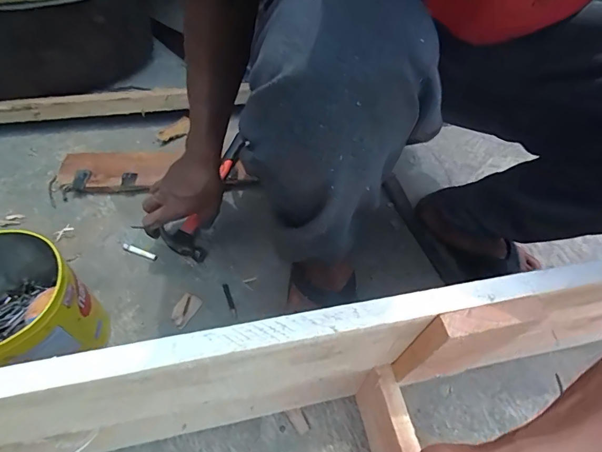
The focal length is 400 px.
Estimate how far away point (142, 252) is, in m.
0.635
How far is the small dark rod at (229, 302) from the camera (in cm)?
59.4
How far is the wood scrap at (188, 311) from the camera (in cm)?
58.0
